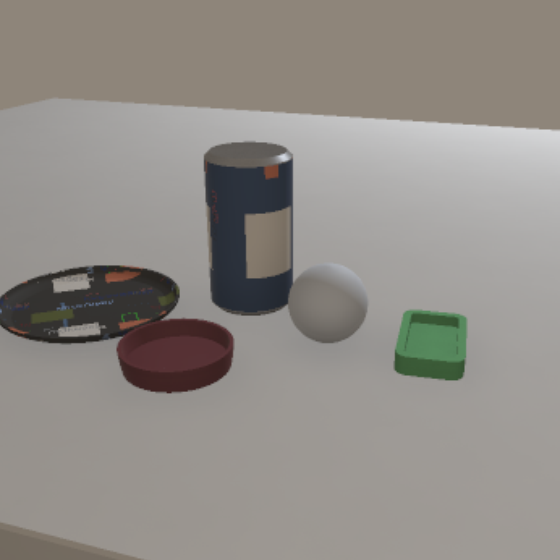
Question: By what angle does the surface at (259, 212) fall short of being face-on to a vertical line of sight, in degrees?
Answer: 90 degrees

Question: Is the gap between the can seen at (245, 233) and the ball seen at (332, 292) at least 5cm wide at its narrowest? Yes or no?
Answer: no

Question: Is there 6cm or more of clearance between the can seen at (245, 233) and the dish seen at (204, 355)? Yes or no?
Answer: no

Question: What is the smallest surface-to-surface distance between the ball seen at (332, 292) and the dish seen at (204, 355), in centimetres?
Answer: 4cm

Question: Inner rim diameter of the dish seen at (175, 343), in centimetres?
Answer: 7cm

